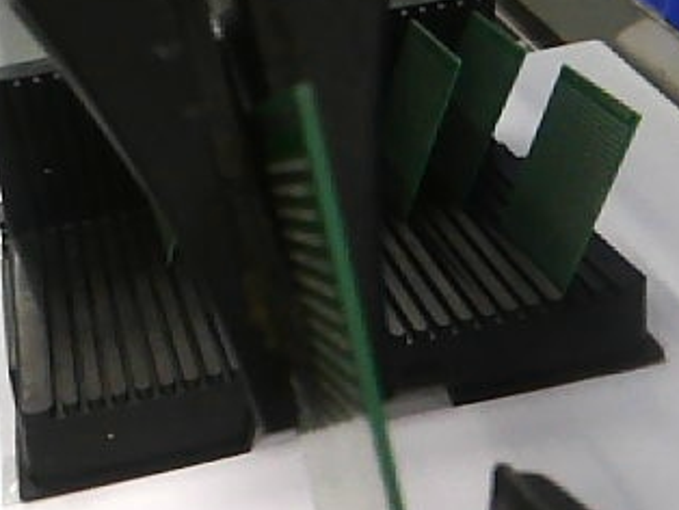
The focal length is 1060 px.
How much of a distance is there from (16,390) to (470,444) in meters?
0.181

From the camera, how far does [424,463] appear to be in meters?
0.417

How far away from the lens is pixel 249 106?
124 millimetres

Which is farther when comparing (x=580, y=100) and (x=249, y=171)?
(x=580, y=100)

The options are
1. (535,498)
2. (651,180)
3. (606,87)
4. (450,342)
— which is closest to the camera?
(535,498)

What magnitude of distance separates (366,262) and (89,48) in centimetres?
3.9

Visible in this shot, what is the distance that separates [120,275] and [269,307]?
35.4cm

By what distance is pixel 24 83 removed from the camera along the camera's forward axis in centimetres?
47.5

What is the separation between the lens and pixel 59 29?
114 millimetres

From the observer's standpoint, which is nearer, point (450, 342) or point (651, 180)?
point (450, 342)

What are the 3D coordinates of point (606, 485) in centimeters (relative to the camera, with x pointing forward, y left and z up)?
(40.9, -9.8, -8.5)

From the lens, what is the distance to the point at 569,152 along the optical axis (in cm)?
44.6

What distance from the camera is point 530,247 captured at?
1.521ft

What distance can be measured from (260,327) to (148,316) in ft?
1.054

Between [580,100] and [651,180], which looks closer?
[580,100]

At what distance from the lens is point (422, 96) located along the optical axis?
0.493 meters

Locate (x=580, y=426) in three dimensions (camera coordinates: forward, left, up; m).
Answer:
(0.432, -0.093, -0.067)

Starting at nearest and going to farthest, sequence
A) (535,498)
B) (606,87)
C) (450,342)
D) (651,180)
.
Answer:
1. (535,498)
2. (450,342)
3. (651,180)
4. (606,87)

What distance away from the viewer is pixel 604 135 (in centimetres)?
42.7

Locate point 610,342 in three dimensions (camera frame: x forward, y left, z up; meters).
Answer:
(0.454, -0.110, -0.036)

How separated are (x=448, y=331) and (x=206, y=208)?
315 millimetres

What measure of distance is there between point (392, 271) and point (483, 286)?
39 mm

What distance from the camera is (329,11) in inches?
4.61
